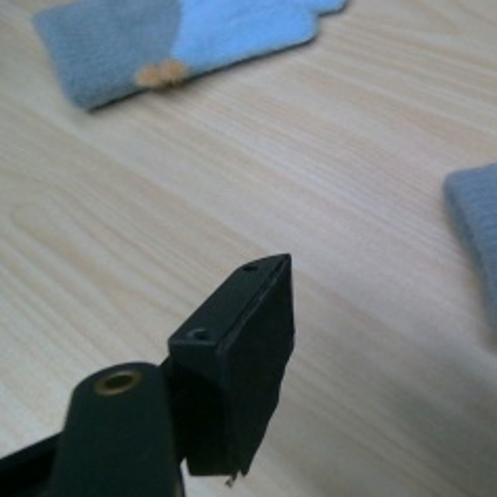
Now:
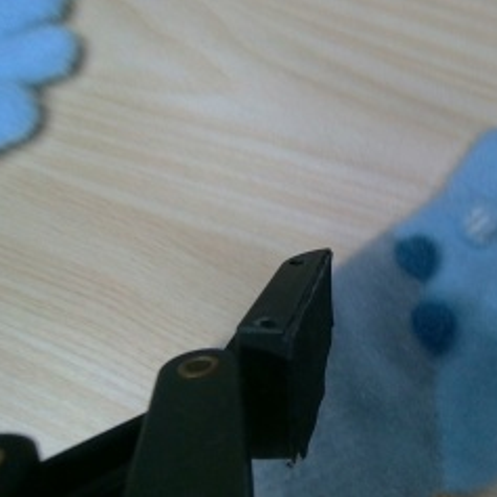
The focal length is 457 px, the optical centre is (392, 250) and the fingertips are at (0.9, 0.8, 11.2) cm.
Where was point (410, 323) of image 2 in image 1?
out of view
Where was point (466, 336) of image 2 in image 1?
out of view
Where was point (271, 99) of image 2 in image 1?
[488, 41]
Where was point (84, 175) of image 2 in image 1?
[343, 70]
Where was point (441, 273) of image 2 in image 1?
out of view
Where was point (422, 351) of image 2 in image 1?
out of view
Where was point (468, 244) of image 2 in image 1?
out of view
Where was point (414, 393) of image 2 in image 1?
out of view
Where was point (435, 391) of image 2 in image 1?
out of view
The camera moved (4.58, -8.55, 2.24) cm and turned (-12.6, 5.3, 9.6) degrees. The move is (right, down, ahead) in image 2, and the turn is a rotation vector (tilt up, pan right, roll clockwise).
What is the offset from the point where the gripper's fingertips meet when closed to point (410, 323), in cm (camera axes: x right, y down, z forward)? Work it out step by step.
In image 1: out of view, so can't triangulate
Depth ≈ 12.0 cm
Right of the camera = (x - centre x) × depth / focal length = (410 - 392) × 12.0 / 457 = 0.5 cm
Down from the camera = (y - centre y) × depth / focal length = (323 - 250) × 12.0 / 457 = 1.9 cm
From the fingertips = (right, down, depth) - fingertips = (0.5, 1.9, 12.0) - (0.9, 0.8, 11.2) = (-0.4, 1.1, 0.8) cm
Between the fingers? maybe
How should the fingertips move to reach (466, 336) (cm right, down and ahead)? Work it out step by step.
In image 1: out of view, so can't triangulate
Depth ≈ 11.9 cm
Right of the camera = (x - centre x) × depth / focal length = (466 - 392) × 11.9 / 457 = 1.9 cm
Down from the camera = (y - centre y) × depth / focal length = (336 - 250) × 11.9 / 457 = 2.2 cm
From the fingertips = (right, down, depth) - fingertips = (1.9, 2.2, 11.9) - (0.9, 0.8, 11.2) = (1.0, 1.4, 0.7) cm
Between the fingers? maybe
